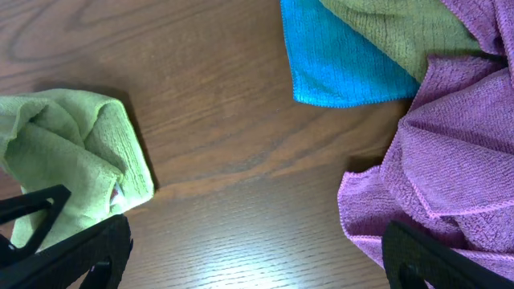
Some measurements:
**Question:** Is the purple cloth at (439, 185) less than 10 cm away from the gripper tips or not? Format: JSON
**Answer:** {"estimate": false}

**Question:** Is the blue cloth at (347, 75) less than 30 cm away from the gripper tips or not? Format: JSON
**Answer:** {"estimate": true}

